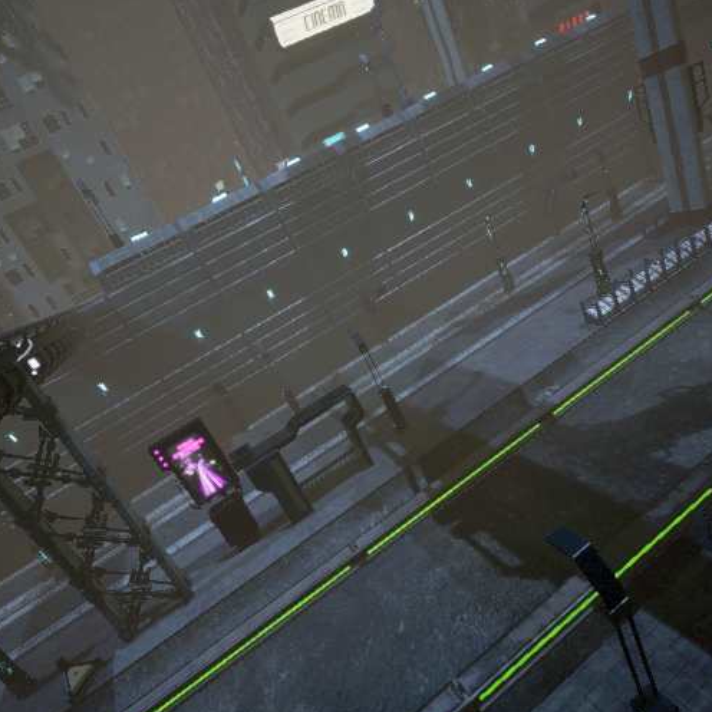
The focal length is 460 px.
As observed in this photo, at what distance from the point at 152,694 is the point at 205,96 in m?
68.1

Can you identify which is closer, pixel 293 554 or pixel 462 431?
pixel 293 554

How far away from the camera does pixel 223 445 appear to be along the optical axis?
101 feet

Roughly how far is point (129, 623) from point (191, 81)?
67.1 metres

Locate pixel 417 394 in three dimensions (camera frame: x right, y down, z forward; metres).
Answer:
(3.31, 2.12, 25.50)

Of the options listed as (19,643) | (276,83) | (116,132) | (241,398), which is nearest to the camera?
(19,643)

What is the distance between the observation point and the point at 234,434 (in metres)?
31.7

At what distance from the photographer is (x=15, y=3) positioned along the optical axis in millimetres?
34043

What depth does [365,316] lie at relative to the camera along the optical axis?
34.1 meters

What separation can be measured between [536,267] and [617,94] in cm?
1909

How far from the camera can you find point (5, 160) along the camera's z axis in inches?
1384

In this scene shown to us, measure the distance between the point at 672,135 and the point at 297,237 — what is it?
75.6 ft

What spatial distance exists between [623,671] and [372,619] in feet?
24.8

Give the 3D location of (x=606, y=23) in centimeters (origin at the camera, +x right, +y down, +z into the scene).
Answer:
(2069, -2757, 3952)

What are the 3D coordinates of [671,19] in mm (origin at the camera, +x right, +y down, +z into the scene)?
(16097, -17255, 24574)

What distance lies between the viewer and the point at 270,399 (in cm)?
3240

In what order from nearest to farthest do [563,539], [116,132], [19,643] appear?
[563,539] < [19,643] < [116,132]

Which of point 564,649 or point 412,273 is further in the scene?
point 412,273

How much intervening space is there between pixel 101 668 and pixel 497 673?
14812 mm

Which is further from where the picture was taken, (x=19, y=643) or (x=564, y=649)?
(x=19, y=643)

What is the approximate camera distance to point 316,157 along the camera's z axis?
104 feet

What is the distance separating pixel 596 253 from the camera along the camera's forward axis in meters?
25.4

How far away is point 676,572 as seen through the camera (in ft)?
40.0
